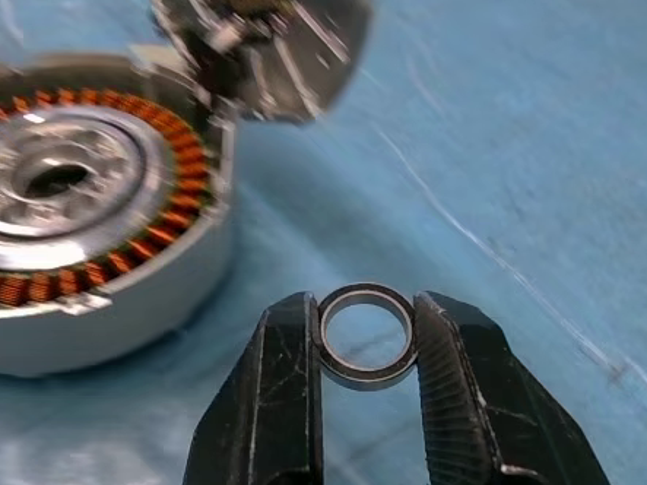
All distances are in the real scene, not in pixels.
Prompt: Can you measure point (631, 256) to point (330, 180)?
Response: 92 mm

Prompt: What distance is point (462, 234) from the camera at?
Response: 175 mm

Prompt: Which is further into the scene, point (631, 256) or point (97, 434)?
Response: point (631, 256)

